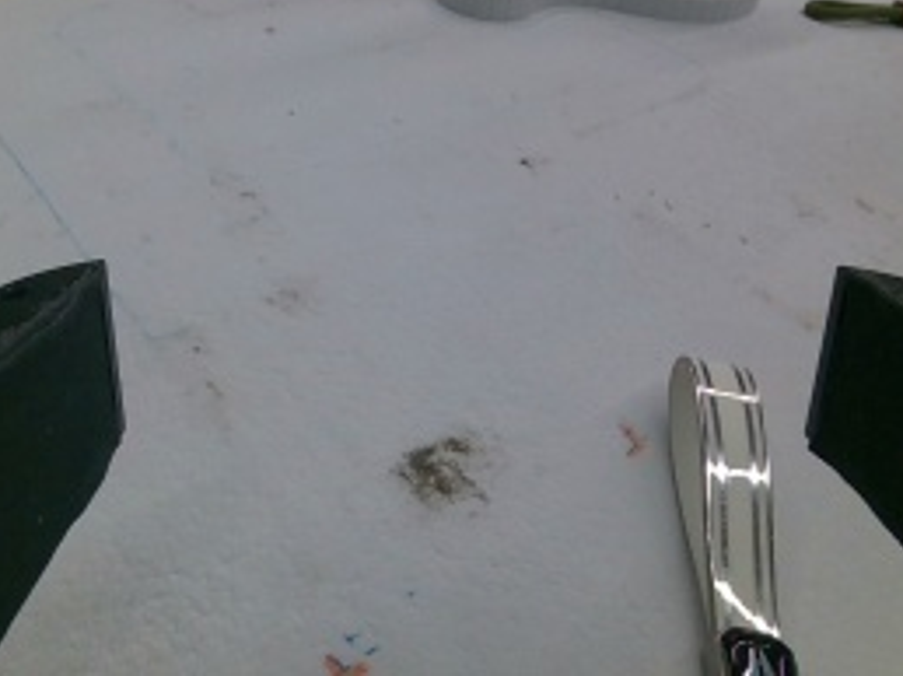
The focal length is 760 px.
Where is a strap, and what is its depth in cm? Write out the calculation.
Location: (722, 520)
Opposite edges: (684, 523), (771, 512)
Apparent size = √((771 - 684)² + (523 - 512)²) = 88 px
Actual size ≈ 2.0 cm
Depth = focal length × actual size / apparent size = 760 × 2.0 / 88 = 17.3 cm
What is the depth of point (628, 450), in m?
0.20
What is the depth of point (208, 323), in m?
0.22
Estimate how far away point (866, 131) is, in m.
0.38
